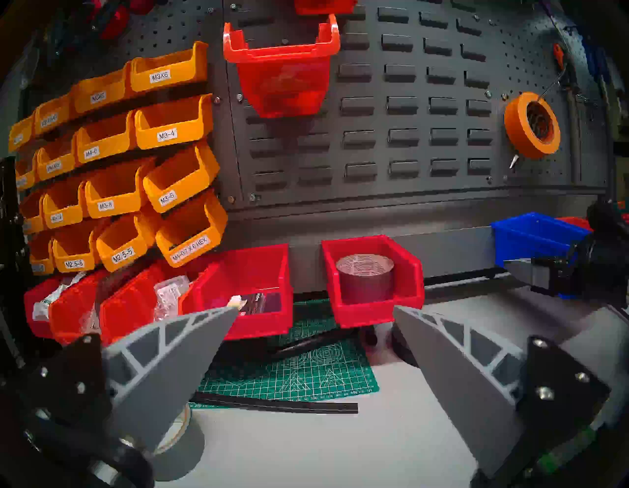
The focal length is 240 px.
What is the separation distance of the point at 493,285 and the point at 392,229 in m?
0.290

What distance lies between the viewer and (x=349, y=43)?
32.3cm

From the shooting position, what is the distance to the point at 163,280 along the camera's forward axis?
33.8cm

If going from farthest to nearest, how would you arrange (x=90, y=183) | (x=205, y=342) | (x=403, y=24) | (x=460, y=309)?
(x=460, y=309), (x=403, y=24), (x=90, y=183), (x=205, y=342)

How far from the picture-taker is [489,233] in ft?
1.293

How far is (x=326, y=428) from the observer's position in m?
0.243

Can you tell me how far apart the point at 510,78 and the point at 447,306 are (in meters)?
0.454

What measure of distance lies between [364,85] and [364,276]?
0.288 meters

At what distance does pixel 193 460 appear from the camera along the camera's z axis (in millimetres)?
197

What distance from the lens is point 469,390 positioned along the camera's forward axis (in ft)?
0.203

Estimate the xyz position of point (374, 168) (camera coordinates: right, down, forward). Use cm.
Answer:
(9.8, -12.3, 38.0)

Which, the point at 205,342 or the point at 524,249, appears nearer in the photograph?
the point at 205,342

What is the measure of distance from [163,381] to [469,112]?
1.669 ft

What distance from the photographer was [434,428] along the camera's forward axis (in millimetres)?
223

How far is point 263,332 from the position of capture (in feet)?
0.864

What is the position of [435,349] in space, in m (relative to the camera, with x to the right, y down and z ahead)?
(0.043, 0.037, 0.079)

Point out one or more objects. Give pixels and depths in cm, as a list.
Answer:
- red bin (372,282): 29.9 cm
- wall (409,119): 36.2 cm

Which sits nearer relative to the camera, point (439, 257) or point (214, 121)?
point (214, 121)
